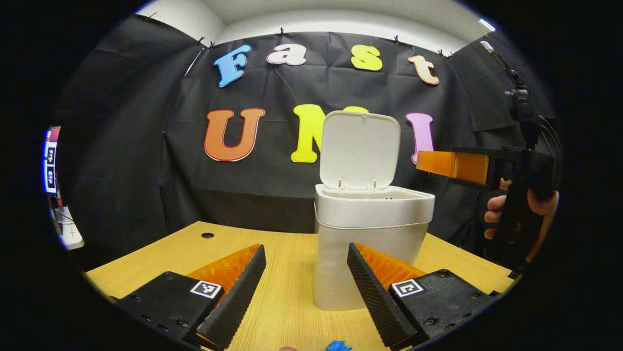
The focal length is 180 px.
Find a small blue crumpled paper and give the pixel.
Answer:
(338, 348)

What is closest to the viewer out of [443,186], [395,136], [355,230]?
[355,230]

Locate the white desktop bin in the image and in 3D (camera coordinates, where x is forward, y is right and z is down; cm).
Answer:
(363, 210), at (20.7, 6.5, 5.0)

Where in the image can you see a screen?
[50,159]

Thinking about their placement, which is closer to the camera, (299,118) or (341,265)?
(341,265)

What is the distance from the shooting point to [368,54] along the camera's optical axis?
2.237ft

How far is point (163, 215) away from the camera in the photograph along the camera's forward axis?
2.021 ft

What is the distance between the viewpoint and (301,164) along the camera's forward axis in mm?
703

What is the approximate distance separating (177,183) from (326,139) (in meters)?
0.766

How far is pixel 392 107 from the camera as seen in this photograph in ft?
2.326

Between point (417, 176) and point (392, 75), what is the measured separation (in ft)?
1.961

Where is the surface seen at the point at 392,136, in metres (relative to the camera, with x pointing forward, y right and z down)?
(0.357, 0.185, -0.099)

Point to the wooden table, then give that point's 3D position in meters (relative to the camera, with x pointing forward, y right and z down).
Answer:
(268,247), at (0.538, -0.146, 0.278)

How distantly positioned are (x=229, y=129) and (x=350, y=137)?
0.574 meters

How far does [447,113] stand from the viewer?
2.152 feet

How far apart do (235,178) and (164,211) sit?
1.542 ft

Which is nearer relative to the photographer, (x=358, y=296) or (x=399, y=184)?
(x=358, y=296)

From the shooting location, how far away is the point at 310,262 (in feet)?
1.507

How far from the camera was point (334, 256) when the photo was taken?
0.219m

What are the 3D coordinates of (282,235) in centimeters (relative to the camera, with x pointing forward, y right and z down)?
(65.0, -11.7, 27.2)

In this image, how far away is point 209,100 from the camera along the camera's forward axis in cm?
68.2
